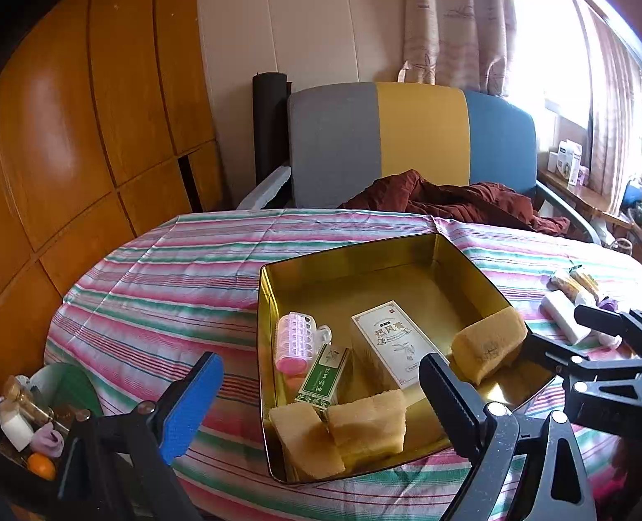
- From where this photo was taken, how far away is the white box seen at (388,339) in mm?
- roughly 217 millimetres
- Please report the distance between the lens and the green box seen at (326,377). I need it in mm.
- roughly 213 millimetres
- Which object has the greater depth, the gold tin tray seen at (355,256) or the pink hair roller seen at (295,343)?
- the gold tin tray
